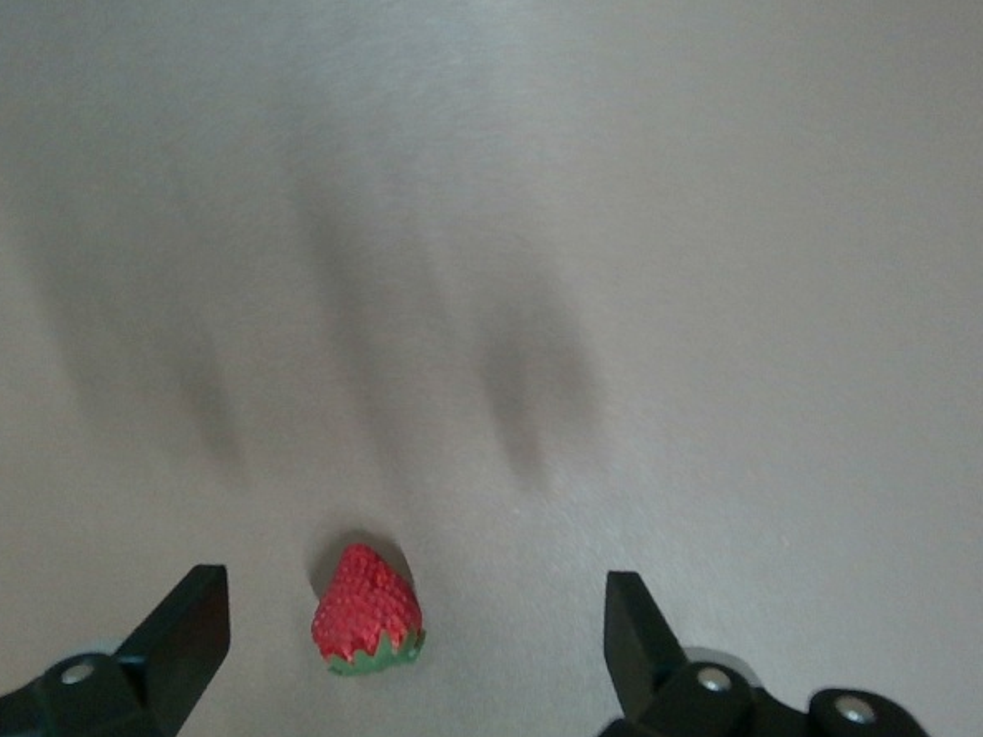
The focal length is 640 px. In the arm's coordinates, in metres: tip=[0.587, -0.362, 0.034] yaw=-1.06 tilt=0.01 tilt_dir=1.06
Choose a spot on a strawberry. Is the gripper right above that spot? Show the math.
Strawberry: at (366, 630)
Spot straight below the gripper: (426, 555)
Offset right in the image ~ -0.016 m
Offset up in the image ~ -0.013 m
Image right, in the arm's axes = (cos(yaw), sin(yaw)) = (cos(-1.06), sin(-1.06)) = (0.489, -0.872)
Image up, in the arm's axes = (-sin(yaw), cos(yaw)) = (0.872, 0.489)
Move = offset right * image right + offset up * image up = -0.016 * (0.489, -0.872) + (-0.013) * (0.872, 0.489) = (-0.019, 0.008) m
Target = tip + move = (0.587, -0.362) + (-0.019, 0.008) = (0.568, -0.354) m
Distance to move = sqrt((-0.019)**2 + 0.008**2) = 0.021 m
Lined up (within 0.02 m)? 0.021 >= 0.02, so no
